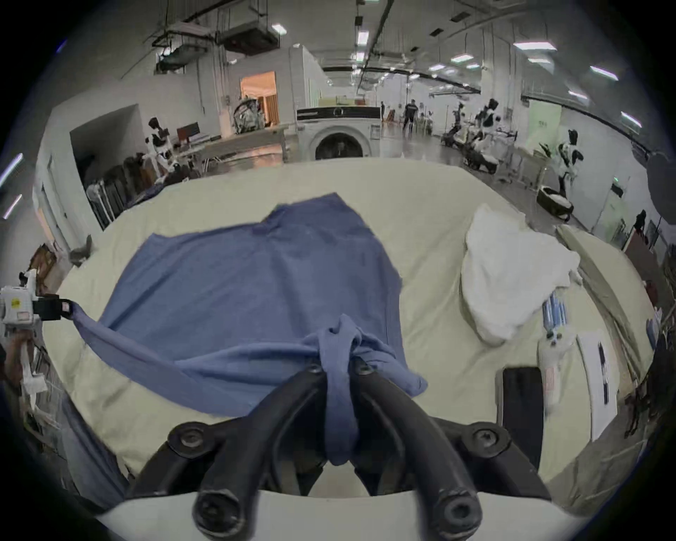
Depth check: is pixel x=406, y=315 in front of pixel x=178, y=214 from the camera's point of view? Yes
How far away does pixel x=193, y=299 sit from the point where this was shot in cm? About 29.6 cm
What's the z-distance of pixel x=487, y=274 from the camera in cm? About 27.3 cm
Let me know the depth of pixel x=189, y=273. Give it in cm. About 34.2 cm
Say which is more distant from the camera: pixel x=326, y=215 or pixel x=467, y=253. Pixel x=326, y=215
